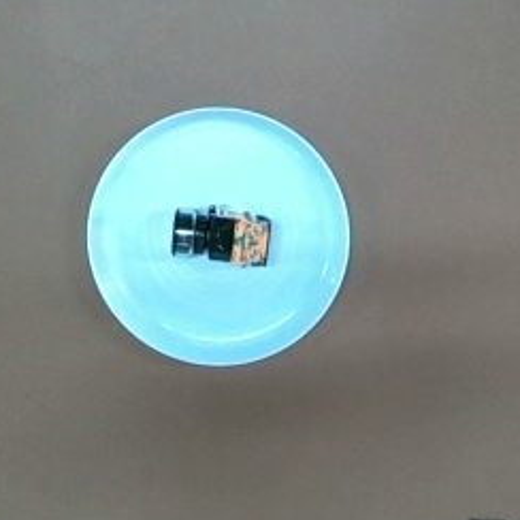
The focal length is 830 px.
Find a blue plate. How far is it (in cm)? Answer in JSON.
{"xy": [216, 312], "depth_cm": 60.5}
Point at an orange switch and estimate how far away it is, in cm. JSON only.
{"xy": [220, 239], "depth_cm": 57.2}
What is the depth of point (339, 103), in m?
0.59
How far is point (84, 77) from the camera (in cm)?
57.9
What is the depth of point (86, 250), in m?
0.60
